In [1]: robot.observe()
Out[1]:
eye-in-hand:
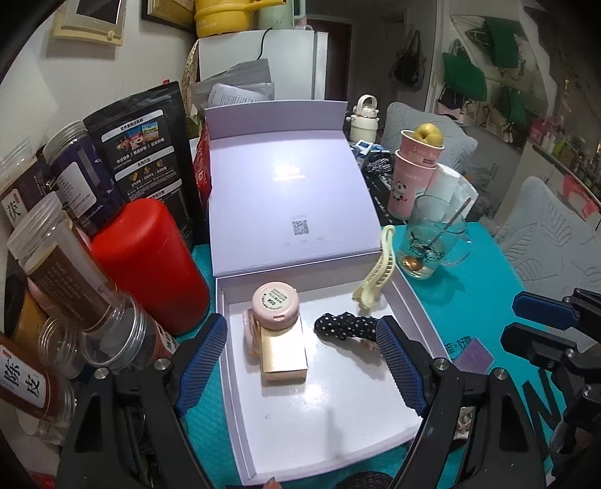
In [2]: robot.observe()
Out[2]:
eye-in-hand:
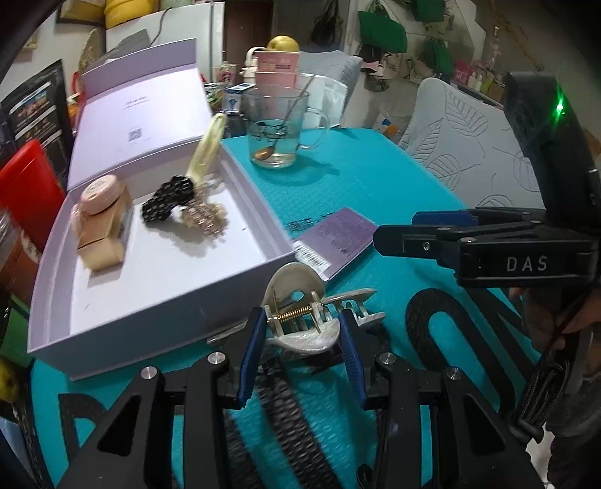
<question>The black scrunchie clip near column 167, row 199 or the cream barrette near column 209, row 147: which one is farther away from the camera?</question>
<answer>The cream barrette.</answer>
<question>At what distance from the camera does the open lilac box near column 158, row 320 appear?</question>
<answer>11.5 cm.</answer>
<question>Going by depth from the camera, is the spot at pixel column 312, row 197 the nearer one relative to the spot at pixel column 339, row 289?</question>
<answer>Nope.</answer>
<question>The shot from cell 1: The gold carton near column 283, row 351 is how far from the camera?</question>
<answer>21.2 cm.</answer>
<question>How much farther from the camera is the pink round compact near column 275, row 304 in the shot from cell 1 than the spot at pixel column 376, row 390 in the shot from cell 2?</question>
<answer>16.1 cm.</answer>
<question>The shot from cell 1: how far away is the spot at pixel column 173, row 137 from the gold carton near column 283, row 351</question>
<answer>28.7 cm.</answer>
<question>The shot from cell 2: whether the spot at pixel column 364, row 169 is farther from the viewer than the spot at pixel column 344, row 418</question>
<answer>Yep.</answer>
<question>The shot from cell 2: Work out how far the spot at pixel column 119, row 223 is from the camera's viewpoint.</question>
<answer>18.5 cm.</answer>
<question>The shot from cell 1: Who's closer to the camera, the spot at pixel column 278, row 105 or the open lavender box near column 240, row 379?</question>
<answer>The open lavender box near column 240, row 379.</answer>
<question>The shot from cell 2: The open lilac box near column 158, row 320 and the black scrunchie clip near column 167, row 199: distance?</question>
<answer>12.0 cm.</answer>
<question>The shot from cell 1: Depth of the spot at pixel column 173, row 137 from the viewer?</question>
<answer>23.8 cm.</answer>
